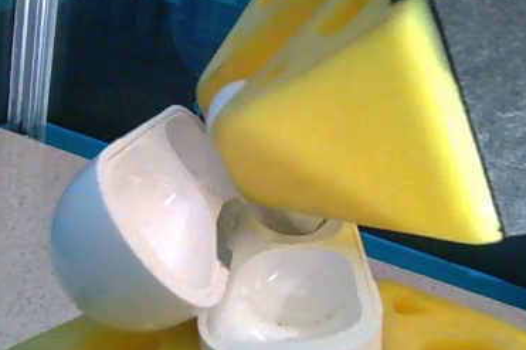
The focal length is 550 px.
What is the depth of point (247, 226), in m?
0.082
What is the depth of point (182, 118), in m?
0.090
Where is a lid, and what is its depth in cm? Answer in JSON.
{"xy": [133, 233], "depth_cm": 5.5}
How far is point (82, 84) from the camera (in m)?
0.778
